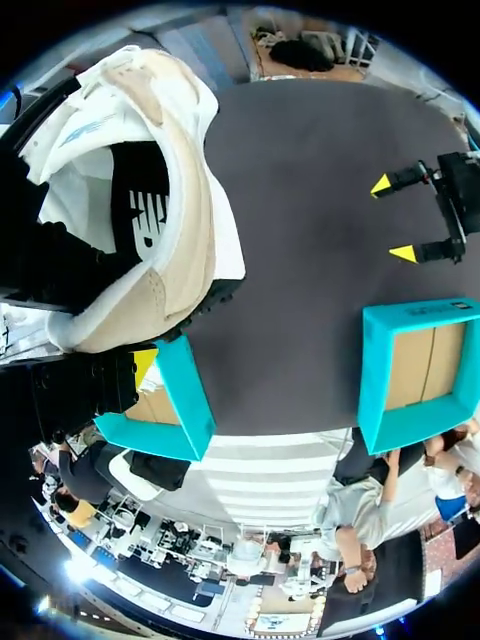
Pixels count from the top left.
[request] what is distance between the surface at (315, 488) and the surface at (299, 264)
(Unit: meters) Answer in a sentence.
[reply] The segment joining the surface at (315, 488) and the surface at (299, 264) has a length of 2.37 m.
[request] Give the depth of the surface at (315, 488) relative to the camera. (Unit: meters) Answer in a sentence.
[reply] From where the picture was taken, the surface at (315, 488) is about 1.71 m away.
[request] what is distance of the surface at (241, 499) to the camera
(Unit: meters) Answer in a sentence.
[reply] From the viewpoint of this photo, the surface at (241, 499) is 2.06 m away.
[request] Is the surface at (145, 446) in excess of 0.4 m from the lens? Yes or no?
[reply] Yes
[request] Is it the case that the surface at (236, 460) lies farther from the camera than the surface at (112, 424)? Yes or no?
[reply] Yes
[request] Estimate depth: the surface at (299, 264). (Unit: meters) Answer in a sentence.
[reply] The range from the camera to the surface at (299, 264) is 0.39 m.
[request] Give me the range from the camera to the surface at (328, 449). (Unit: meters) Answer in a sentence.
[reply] Measured from the camera, the surface at (328, 449) is 1.48 m away.
